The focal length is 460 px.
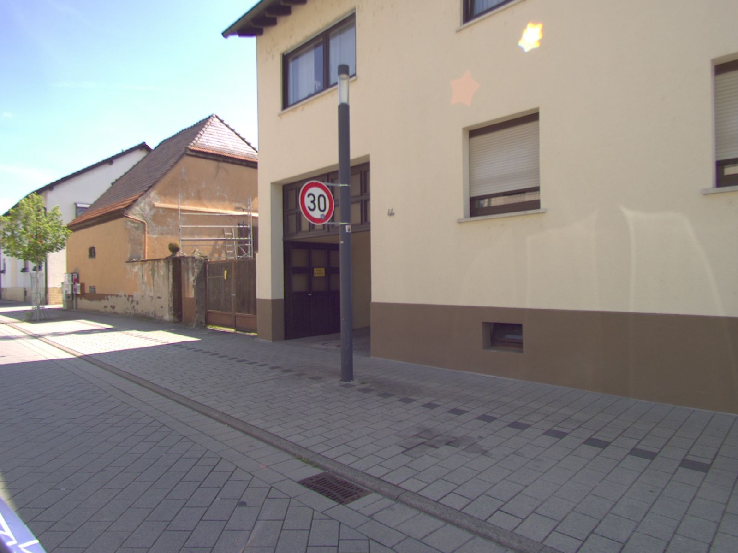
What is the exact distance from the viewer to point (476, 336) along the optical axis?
678 cm

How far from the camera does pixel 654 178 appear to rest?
523cm

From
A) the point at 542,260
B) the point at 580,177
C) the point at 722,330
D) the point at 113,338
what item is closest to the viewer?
the point at 722,330

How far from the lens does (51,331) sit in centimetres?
1330

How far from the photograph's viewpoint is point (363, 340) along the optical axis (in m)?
10.1

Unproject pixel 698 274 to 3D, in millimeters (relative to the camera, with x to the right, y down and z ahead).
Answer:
(3481, -19, 4968)

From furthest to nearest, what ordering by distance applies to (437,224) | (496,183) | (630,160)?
1. (437,224)
2. (496,183)
3. (630,160)

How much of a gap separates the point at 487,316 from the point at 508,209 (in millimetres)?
1508

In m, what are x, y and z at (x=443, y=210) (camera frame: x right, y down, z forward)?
(1.16, -1.00, 7.17)

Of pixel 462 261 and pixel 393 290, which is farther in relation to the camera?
pixel 393 290

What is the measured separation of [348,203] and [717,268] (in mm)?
4373

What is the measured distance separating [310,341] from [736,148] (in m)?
7.90

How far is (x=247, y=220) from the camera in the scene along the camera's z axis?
2003 centimetres

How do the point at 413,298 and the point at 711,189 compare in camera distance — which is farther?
the point at 413,298

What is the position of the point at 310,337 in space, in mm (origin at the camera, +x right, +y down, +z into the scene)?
(-1382, 1393, 10850)

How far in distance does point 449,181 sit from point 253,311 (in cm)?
675

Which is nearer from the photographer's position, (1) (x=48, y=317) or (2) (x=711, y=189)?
(2) (x=711, y=189)

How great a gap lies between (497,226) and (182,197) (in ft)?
54.2

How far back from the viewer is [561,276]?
235 inches

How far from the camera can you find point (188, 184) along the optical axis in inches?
776

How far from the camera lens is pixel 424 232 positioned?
293 inches

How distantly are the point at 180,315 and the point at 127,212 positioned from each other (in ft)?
18.7

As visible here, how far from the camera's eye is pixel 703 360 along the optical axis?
491 centimetres
